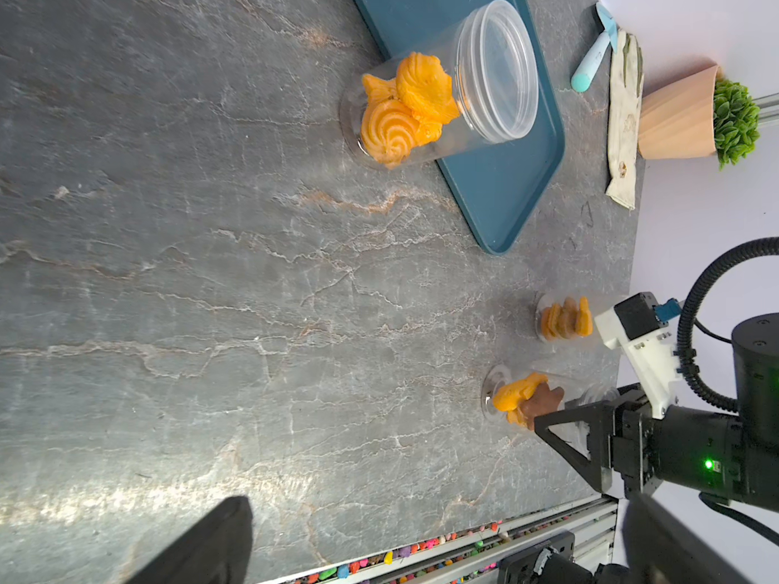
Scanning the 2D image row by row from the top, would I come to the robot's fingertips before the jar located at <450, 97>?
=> no
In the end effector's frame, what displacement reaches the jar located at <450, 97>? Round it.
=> 0.01 metres to the right, 0.09 metres up, 0.18 metres forward
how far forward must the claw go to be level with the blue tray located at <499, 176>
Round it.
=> 0.35 metres
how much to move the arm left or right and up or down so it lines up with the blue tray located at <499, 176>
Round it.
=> 0.08 metres to the right, 0.02 metres up
